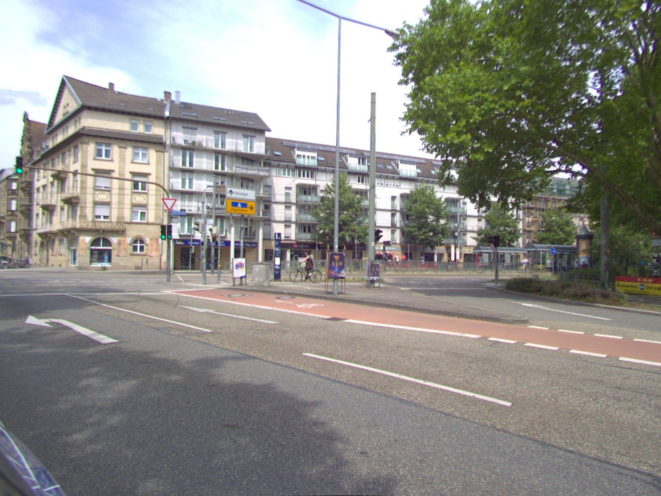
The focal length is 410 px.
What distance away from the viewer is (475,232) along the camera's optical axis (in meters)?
75.1

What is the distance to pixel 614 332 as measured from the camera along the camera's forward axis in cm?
859

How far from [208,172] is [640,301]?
159ft

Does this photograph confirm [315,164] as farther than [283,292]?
Yes

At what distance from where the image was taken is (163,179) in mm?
51901

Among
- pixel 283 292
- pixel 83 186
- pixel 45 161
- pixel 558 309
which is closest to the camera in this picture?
pixel 558 309

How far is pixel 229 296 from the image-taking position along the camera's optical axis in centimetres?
1593

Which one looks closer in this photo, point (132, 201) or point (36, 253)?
point (132, 201)

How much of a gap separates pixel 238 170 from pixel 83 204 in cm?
1828

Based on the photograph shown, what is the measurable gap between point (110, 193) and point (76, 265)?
920cm

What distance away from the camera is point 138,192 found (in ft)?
168

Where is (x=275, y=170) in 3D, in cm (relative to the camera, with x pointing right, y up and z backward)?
(-816, 1124, -6186)

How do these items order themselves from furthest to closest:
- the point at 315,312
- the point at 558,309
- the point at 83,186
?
the point at 83,186, the point at 558,309, the point at 315,312

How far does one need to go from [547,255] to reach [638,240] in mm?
14287

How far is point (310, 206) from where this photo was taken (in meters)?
63.1

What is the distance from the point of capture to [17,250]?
235ft

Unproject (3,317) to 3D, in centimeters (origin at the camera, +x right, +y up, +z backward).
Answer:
(-775, -161, -1008)

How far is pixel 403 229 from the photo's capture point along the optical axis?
69.4 metres

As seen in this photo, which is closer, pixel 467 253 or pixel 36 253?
pixel 36 253

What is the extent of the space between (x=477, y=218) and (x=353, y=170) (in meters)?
26.0

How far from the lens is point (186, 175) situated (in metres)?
53.2

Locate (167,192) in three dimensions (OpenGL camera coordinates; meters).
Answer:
(-20.29, 6.77, -52.33)

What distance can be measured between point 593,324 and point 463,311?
3.01 meters
